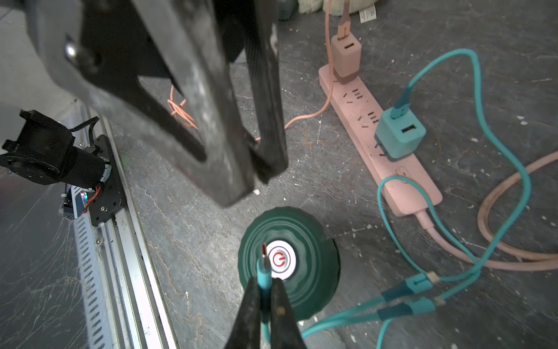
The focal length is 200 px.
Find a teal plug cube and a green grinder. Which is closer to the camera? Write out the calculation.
Teal plug cube: pixel (400, 132), depth ~ 19.4 cm
Green grinder: pixel (303, 253), depth ~ 14.3 cm
Comparison: 14.3 < 19.4
Answer: green grinder
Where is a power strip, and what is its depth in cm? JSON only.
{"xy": [359, 110], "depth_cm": 26.2}
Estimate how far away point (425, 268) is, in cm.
21.0
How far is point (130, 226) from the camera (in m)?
0.34
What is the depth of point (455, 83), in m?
0.27
